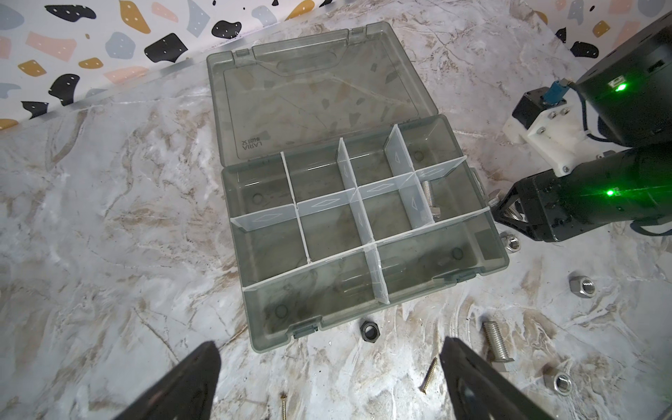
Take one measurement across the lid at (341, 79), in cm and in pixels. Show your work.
True span: about 31.4 cm
Edges: (214, 111), (410, 62)
Span in pixels = sqrt((410 - 214)^2 + (111 - 62)^2) = 202 px
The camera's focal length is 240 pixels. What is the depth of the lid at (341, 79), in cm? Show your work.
Depth = focal length * true span / span in pixels = 240 * 31.4 / 202 = 37.3 cm
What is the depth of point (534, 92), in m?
0.255
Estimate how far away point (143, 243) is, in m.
0.304
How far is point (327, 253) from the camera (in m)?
0.309
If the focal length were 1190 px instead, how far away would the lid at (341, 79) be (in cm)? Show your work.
Depth = focal length * true span / span in pixels = 1190 * 31.4 / 202 = 185.0 cm
